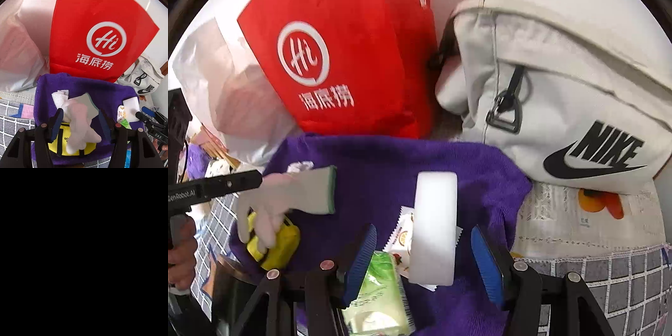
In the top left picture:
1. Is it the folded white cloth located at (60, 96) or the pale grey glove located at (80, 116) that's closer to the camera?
The pale grey glove
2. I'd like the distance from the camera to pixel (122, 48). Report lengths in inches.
6 inches
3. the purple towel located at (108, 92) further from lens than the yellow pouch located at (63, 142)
Yes
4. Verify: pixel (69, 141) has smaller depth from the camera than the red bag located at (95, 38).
Yes
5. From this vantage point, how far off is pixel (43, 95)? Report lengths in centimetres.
17 centimetres
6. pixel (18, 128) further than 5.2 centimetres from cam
Yes
